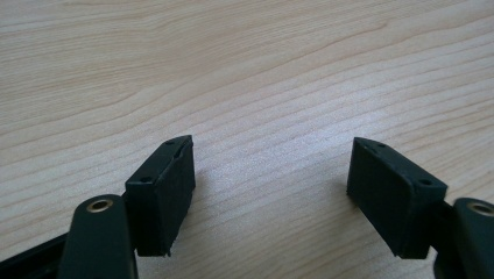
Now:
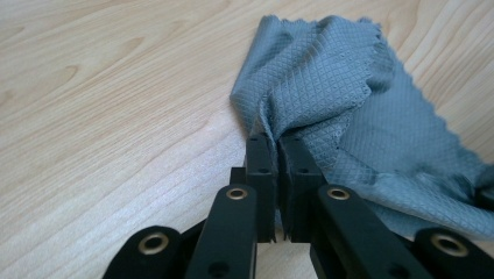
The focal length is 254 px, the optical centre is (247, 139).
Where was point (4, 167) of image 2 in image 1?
[203, 24]
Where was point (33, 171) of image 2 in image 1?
[227, 31]
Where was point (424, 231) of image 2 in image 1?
on the gripper
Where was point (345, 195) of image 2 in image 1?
on the gripper
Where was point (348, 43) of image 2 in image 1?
out of view
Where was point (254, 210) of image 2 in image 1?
on the gripper
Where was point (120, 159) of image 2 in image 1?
[304, 37]
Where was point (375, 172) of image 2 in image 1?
out of view
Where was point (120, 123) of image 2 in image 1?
[301, 12]
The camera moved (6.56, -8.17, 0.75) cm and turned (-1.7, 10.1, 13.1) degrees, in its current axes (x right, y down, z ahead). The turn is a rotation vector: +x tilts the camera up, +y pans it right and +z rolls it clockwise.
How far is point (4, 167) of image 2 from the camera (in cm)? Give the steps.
Match in image 1: (203, 24)
Lens distortion: small
With the camera's turn undone = (203, 24) rotated by (1.7, -10.1, -13.1) degrees = (126, 27)
Disparity in y = 27 − 167 = -140 px
Pixels from centre = 27 − 139 = -112 px
Depth = (focal length × move down − pixels from centre × move ahead) ÷ disparity = (254 × (-8.17) − (-112) × 0.75) ÷ (-140) = (-2075.18 − (-84)) ÷ (-140) = -1991.18 ÷ (-140) = 14.2 cm
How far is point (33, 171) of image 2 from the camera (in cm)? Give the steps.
Match in image 1: (227, 31)
Lens distortion: small
With the camera's turn undone = (227, 31) rotated by (1.7, -10.1, -13.1) degrees = (154, 31)
Disparity in y = 31 − 171 = -140 px
Pixels from centre = 31 − 139 = -108 px
Depth = (focal length × move down − pixels from centre × move ahead) ÷ disparity = (254 × (-8.17) − (-108) × 0.75) ÷ (-140) = (-2075.18 − (-81)) ÷ (-140) = -1994.18 ÷ (-140) = 14.2 cm
